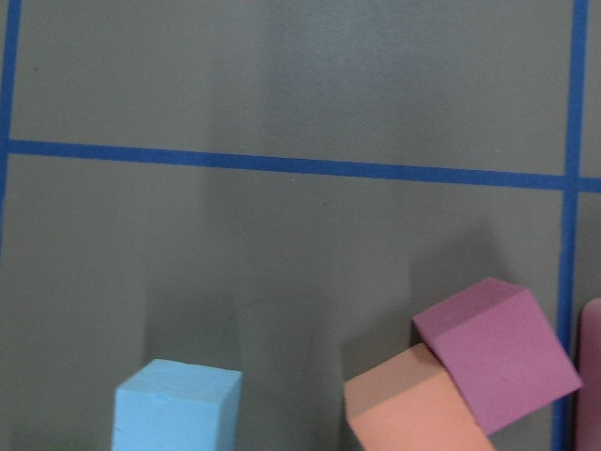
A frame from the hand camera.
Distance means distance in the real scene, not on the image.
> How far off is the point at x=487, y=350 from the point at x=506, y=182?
11.9cm
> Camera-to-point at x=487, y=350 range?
22.4cm
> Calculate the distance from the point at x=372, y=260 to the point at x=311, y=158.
8.1cm
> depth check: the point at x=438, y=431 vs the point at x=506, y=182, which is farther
the point at x=506, y=182
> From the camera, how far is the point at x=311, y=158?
29.6cm
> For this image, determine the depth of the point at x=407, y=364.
26.4cm
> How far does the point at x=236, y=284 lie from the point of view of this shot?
29.9cm
